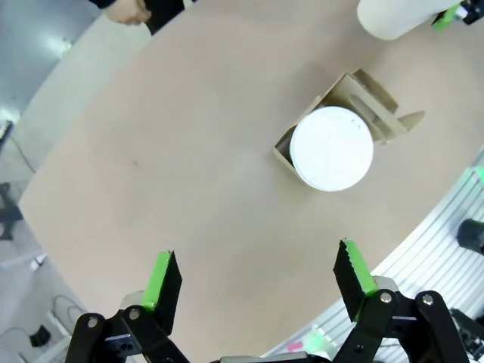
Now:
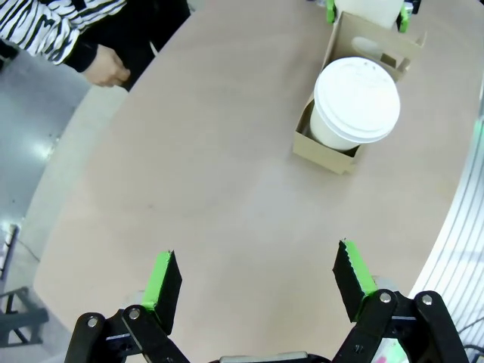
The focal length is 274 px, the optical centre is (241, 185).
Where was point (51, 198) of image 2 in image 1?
[50, 102]
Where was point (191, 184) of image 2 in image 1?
[176, 154]
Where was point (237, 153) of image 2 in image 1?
[224, 139]
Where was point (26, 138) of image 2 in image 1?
[40, 38]
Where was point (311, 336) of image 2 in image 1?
[241, 311]
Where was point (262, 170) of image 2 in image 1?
[241, 161]
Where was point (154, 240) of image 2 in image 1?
[133, 193]
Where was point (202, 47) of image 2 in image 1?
[223, 21]
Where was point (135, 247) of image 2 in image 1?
[115, 195]
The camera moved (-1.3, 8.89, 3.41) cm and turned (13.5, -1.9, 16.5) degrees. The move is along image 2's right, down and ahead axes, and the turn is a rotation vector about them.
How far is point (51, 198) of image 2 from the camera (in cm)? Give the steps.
In image 1: (50, 102)
Lens distortion: too large to triangulate
Estimated depth: about 153.9 cm
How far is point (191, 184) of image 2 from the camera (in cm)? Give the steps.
In image 1: (176, 154)
Lens distortion: small
Corrected for the turn = (176, 154) rotated by (-13.5, 1.9, -16.5) degrees = (188, 237)
Disparity in y = 237 - 184 = 53 px
Pixels from centre = 237 - 185 = 52 px
Depth = (focal length * move down - pixels from centre * move ahead) / disparity = (274 * 8.89 - 52 * 3.41) / 53 = (2435.86 - 177.32) / 53 = 2258.54 / 53 = 42.6 cm
